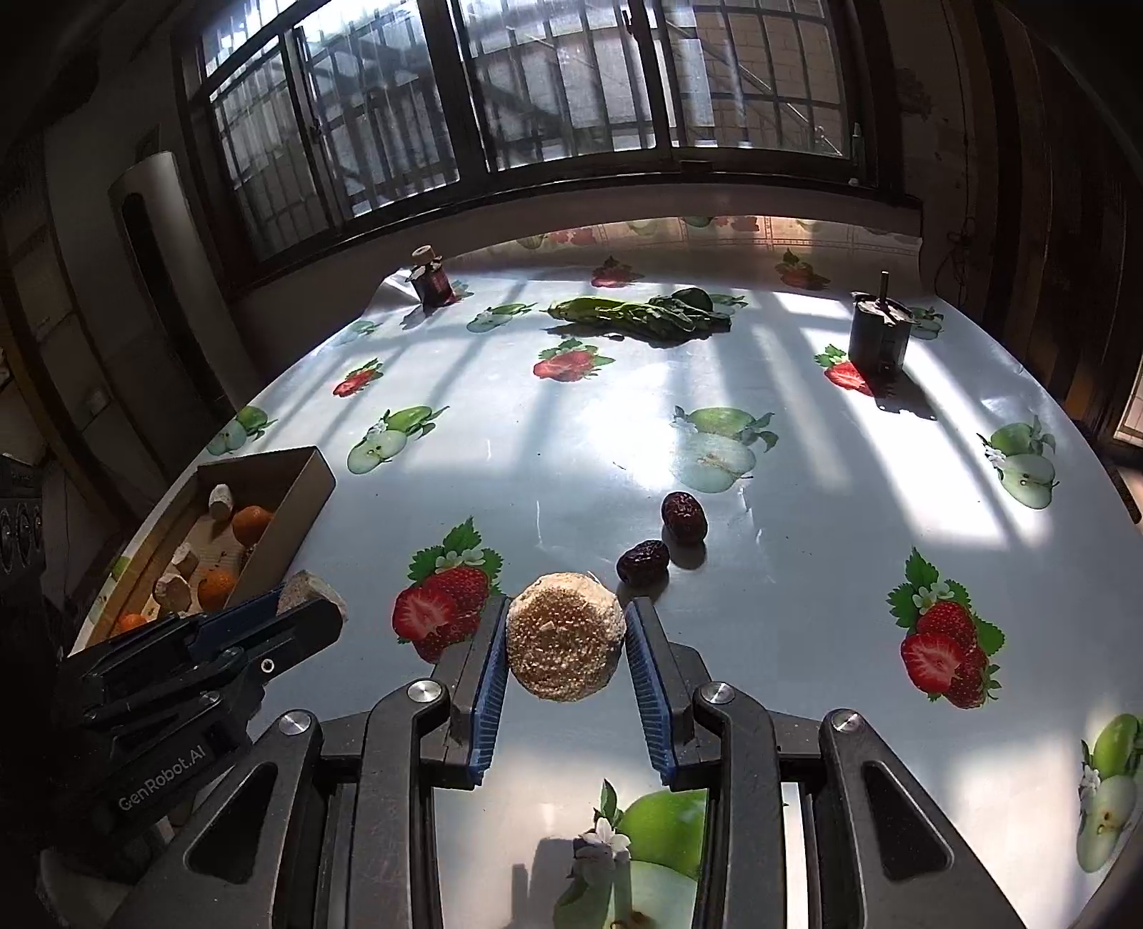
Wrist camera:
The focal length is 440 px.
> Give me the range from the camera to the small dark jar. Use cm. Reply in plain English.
Along the camera's viewing axis, the small dark jar is 62 cm out.
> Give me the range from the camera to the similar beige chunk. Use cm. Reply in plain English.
Along the camera's viewing axis, the similar beige chunk is 10 cm out.
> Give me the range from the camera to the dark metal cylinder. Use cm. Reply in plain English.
Along the camera's viewing axis, the dark metal cylinder is 29 cm out.
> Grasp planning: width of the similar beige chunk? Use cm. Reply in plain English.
To grasp the similar beige chunk, the gripper must open about 3 cm.
